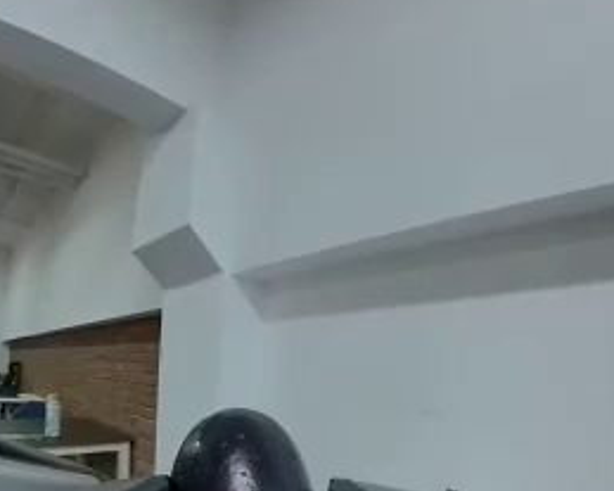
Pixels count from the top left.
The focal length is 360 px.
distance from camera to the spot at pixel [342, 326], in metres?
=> 1.111 m.
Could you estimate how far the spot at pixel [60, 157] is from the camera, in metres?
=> 3.104 m.
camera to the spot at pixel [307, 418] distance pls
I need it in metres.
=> 1.090 m.
